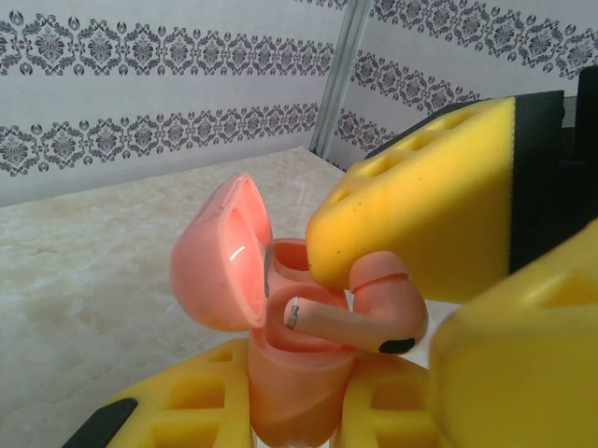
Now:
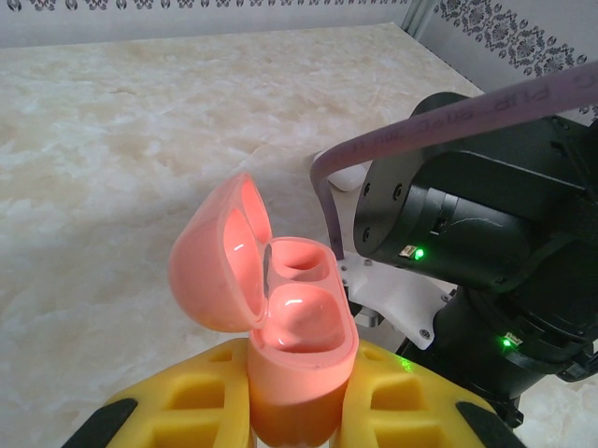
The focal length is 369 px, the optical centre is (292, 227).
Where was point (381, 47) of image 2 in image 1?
[293, 170]
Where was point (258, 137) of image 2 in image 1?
hidden
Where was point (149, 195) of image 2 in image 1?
[72, 361]
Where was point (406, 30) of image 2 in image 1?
[314, 151]
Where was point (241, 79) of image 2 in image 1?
[165, 221]
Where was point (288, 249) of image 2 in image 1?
moved
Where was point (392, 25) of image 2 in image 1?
[301, 149]
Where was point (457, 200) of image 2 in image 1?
hidden
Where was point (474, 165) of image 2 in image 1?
moved
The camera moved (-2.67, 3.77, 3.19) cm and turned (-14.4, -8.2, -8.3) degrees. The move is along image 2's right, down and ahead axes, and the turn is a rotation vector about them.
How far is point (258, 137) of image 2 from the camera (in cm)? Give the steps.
Match in image 1: hidden, so can't triangulate
Estimated depth ~ 44.4 cm
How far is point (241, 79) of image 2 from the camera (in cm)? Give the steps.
Match in image 1: (165, 221)
Lens distortion: small
Without the rotation = (165, 221) rotated by (14.4, 8.2, 8.3) degrees = (227, 113)
Disparity in y = 113 - 79 = 34 px
Pixels from centre = 113 - 227 = -114 px
Depth = (focal length * move down - pixels from centre * move ahead) / disparity = (369 * 3.77 - (-114) * 3.19) / 34 = (1391.13 - (-363.66)) / 34 = 1754.79 / 34 = 51.6 cm
